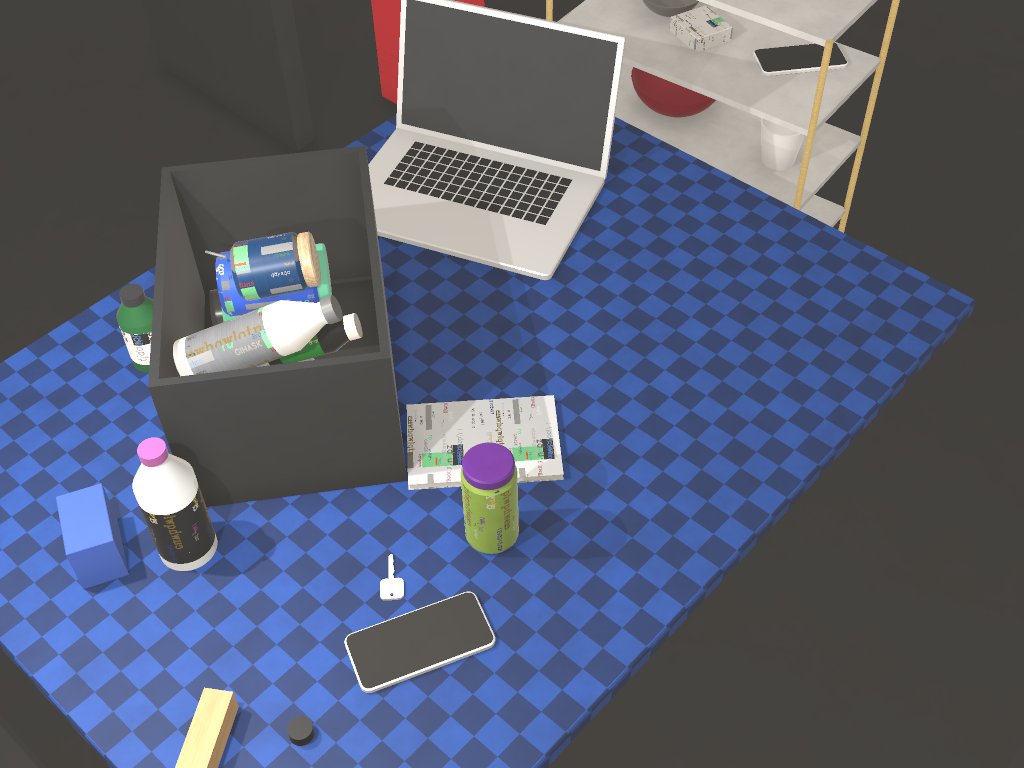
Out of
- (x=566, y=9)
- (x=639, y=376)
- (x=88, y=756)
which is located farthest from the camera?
(x=566, y=9)

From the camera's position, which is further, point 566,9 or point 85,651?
point 566,9

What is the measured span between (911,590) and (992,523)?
232 millimetres

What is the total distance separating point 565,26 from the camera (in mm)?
1770

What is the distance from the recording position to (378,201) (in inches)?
72.28

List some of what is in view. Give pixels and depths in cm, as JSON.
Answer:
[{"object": "cap", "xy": [300, 730], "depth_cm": 126.9}, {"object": "box", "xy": [91, 536], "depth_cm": 136.8}]

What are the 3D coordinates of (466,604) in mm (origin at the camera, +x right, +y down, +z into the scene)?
(-51, 246, 1373)

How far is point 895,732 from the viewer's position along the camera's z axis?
2.030m

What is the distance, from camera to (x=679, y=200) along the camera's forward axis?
1843mm

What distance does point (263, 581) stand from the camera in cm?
140.8

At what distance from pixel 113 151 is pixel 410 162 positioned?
4.937 feet

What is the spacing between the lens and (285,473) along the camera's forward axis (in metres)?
1.455

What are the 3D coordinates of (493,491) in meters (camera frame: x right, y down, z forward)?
(-0.020, 0.117, 1.337)

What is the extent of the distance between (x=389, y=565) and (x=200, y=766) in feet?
1.008

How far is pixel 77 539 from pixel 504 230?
2.447 feet

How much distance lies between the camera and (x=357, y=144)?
6.394ft

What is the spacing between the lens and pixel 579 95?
5.948ft

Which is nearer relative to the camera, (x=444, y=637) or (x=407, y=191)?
(x=444, y=637)
